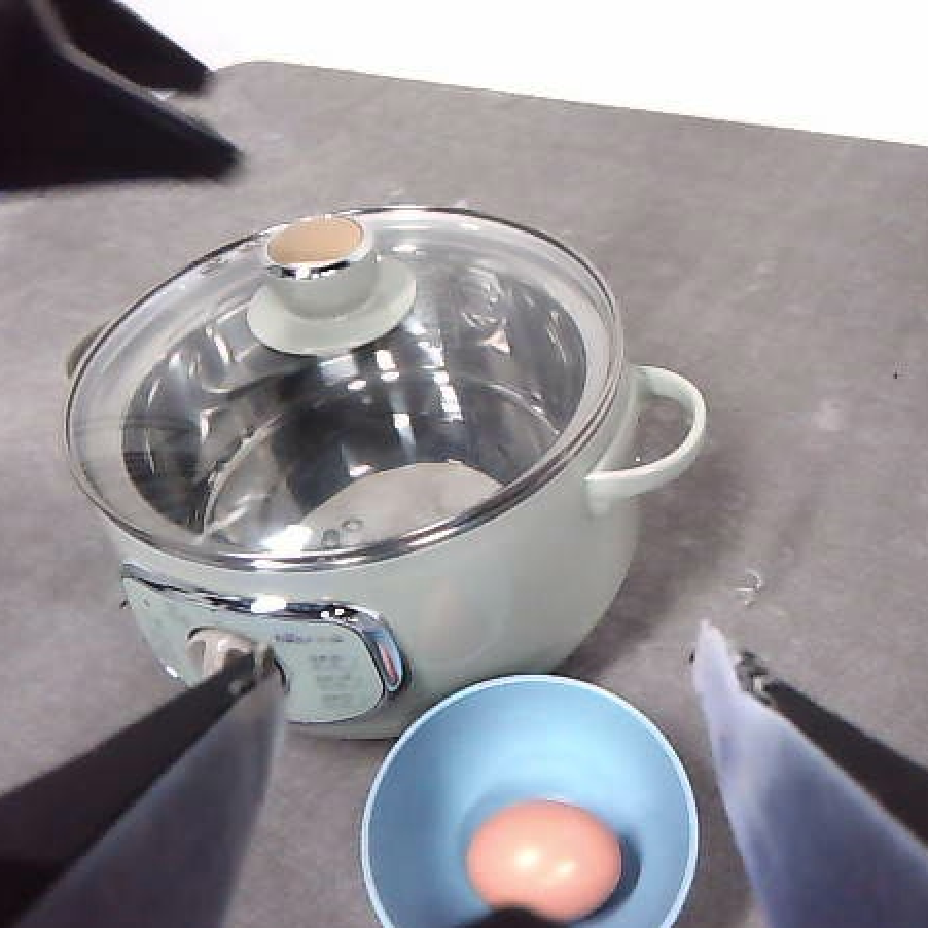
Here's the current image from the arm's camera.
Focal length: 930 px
In the gripper's forward direction, the gap from the tips to the lid measures 37.4 cm.
The egg lies roughly 23.6 cm from the fingertips.
The lid is positioned to the gripper's left.
